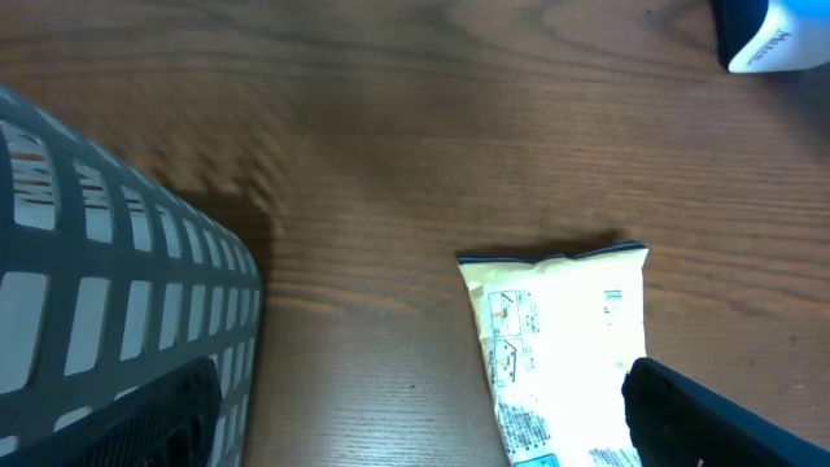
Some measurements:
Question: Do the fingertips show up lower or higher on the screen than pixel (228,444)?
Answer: Higher.

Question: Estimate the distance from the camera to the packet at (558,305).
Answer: 28.7 centimetres.

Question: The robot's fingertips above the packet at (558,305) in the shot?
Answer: No.

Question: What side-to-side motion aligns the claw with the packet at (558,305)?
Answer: 9.6 centimetres to the right.

